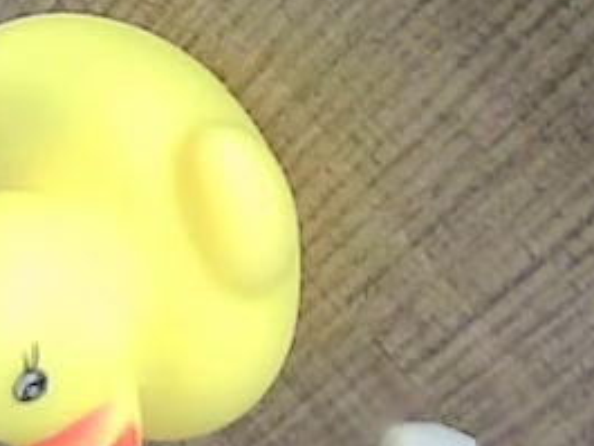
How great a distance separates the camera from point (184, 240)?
0.290 feet

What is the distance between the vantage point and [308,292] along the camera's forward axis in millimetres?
102

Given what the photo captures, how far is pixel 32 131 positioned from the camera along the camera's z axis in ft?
0.294

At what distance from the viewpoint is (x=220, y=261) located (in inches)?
3.46

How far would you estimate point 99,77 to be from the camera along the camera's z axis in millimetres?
89

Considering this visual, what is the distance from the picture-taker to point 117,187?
88mm

